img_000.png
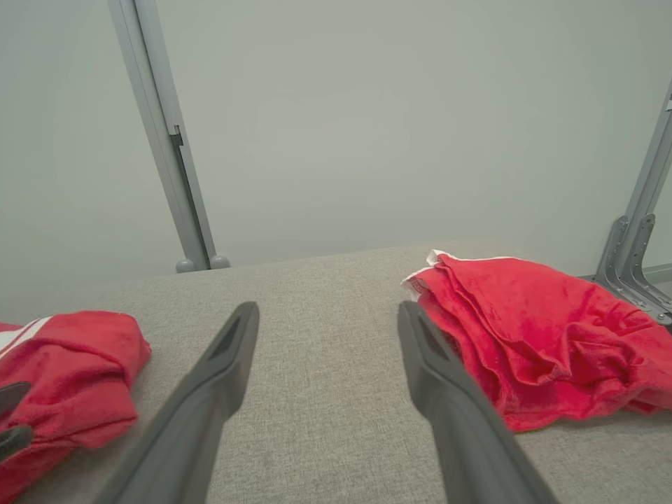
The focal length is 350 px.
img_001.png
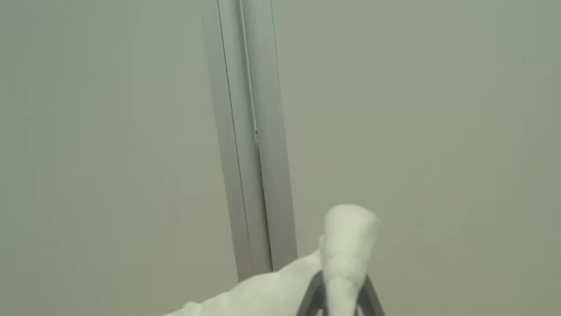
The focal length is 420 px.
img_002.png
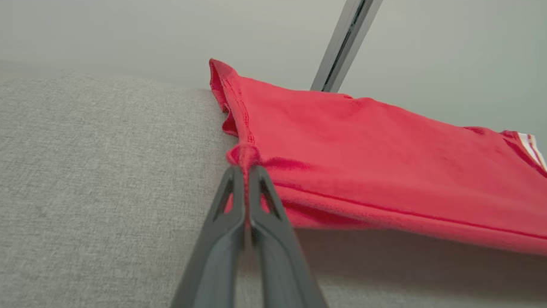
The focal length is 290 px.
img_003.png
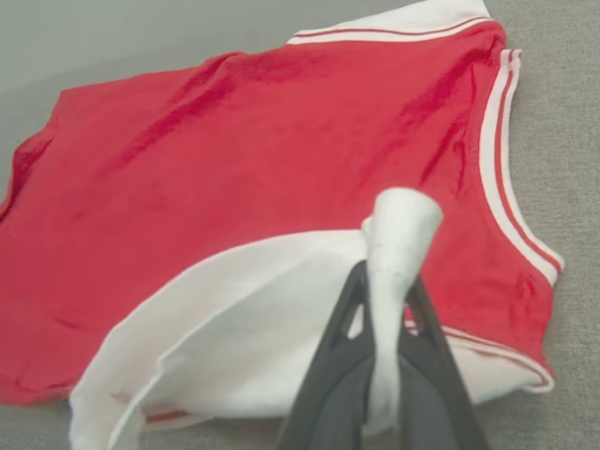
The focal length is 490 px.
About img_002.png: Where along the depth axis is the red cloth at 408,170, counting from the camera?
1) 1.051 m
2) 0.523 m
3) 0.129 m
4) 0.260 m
4
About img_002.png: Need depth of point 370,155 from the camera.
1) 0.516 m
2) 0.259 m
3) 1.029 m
2
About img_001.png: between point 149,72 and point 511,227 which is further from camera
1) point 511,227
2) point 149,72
2
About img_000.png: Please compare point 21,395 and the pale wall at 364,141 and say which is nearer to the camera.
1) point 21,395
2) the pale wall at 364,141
1
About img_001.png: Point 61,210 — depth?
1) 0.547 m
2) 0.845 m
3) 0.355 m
1
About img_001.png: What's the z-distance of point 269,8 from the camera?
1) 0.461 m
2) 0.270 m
1
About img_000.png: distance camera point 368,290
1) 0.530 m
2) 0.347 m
2
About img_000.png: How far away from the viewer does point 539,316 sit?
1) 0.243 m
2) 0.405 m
1
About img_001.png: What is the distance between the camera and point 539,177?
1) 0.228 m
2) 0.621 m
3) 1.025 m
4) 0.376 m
4
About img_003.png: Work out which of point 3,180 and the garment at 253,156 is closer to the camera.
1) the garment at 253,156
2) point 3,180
1
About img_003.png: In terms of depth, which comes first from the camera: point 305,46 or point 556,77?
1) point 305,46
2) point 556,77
2
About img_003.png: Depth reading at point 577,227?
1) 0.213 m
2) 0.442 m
1
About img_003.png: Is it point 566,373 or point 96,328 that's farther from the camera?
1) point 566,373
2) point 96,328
2
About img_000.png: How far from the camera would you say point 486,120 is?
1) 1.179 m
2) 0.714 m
2
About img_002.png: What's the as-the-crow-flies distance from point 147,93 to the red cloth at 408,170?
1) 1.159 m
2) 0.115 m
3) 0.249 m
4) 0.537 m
3
